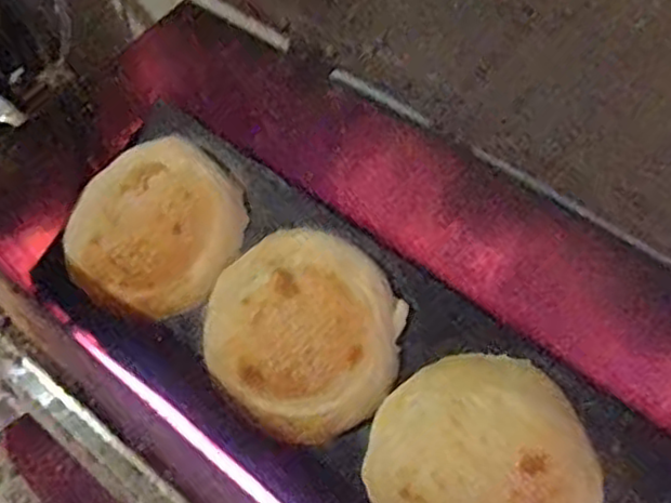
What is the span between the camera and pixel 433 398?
483 millimetres

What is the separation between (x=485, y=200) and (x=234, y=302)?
20.9 centimetres

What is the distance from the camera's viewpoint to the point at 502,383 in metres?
0.476

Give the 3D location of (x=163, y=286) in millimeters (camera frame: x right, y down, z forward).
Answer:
(-132, 27, 572)

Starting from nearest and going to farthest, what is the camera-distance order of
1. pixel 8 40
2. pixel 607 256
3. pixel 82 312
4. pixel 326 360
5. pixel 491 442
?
pixel 491 442
pixel 326 360
pixel 607 256
pixel 82 312
pixel 8 40

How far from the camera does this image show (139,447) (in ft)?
2.058

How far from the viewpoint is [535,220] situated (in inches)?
22.72

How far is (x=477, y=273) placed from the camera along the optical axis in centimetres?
63.7

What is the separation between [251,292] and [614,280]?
26.3cm

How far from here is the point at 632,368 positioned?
587 mm

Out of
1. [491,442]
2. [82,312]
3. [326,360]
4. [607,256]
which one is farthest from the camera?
[82,312]

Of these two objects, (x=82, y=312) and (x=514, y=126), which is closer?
(x=514, y=126)

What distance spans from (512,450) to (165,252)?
0.293m

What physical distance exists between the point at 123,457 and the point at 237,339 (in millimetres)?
186

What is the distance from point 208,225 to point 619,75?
0.985 ft

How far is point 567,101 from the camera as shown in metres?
0.519

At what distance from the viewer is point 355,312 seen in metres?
0.509

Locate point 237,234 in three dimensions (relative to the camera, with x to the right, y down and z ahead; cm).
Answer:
(-7.5, -1.3, 57.4)

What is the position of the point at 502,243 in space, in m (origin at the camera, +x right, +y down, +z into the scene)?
(0.132, -0.005, 0.611)

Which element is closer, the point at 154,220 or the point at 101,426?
the point at 154,220

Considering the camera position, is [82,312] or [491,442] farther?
[82,312]

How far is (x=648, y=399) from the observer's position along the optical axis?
586 mm

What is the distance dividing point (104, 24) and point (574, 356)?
2.059 ft
